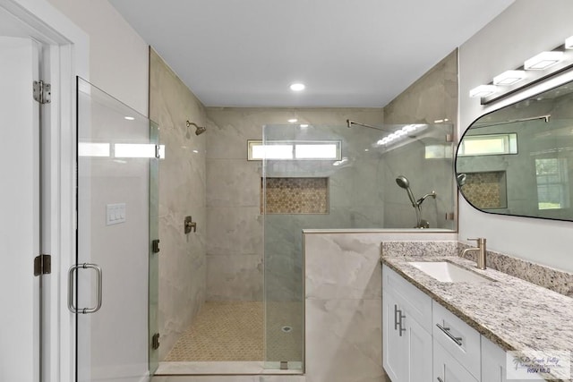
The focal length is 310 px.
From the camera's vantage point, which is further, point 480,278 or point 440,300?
point 480,278

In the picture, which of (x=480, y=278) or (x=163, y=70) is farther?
(x=163, y=70)

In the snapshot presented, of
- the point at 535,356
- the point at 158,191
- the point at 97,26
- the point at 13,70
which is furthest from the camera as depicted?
the point at 158,191

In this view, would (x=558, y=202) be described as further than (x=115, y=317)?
No

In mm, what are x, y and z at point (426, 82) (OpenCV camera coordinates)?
(1216, -941, 2709)

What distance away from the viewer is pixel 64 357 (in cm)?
141

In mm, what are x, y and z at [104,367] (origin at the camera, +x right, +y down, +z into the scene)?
(-958, 927, 1641)

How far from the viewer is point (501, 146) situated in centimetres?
178

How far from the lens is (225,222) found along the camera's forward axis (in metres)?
3.82

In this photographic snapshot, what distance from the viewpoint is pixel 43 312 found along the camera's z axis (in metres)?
1.39

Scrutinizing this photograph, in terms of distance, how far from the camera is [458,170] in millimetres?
2191

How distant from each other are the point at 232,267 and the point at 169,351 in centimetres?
134

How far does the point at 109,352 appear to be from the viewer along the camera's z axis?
1679 mm

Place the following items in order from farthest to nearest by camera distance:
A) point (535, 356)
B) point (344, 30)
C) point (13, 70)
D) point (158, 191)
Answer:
point (158, 191) > point (344, 30) > point (13, 70) > point (535, 356)

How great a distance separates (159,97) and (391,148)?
1837mm

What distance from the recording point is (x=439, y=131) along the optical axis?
2.37 m

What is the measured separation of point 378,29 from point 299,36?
50 centimetres

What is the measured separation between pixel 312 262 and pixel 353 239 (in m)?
0.33

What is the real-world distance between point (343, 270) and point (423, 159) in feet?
3.52

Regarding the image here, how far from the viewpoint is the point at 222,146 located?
382 cm

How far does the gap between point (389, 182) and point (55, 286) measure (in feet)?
6.97

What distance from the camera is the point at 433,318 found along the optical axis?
4.82 ft

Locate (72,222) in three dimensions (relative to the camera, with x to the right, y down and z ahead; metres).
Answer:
(-0.98, 0.14, 1.42)
